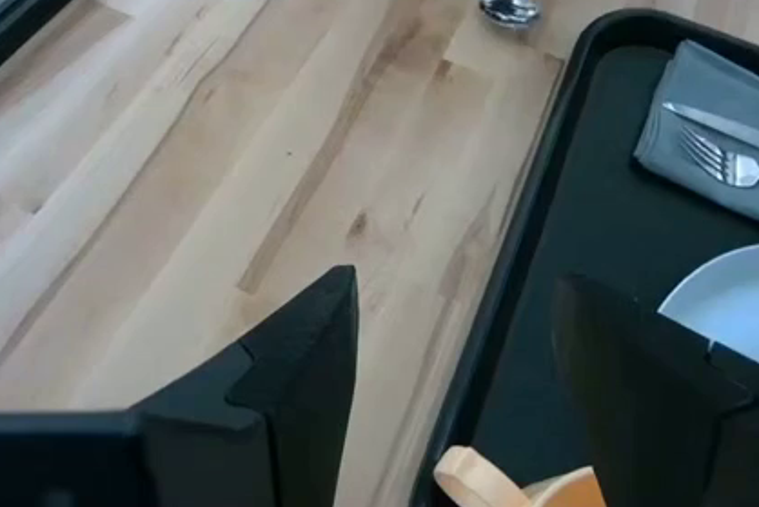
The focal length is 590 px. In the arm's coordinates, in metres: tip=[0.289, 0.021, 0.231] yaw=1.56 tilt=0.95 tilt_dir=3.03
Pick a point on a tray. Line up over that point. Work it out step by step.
Tray: pixel (545, 220)
Going straight down, the gripper lands at: (366, 478)
Offset right in the image ~ 0.112 m
Offset up in the image ~ 0.154 m
Image right, in the arm's axes = (cos(yaw), sin(yaw)) = (cos(1.56), sin(1.56)) = (0.011, 1.000)
Image up, in the arm's axes = (-sin(yaw), cos(yaw)) = (-1.000, 0.011)
Move = offset right * image right + offset up * image up = 0.112 * (0.011, 1.000) + 0.154 * (-1.000, 0.011) = (-0.153, 0.114) m
Target = tip + move = (0.289, 0.021) + (-0.153, 0.114) = (0.136, 0.135) m
Distance to move = sqrt((-0.153)**2 + 0.114**2) = 0.191 m
Lined up already (within 0.02 m)? 0.191 >= 0.02, so no
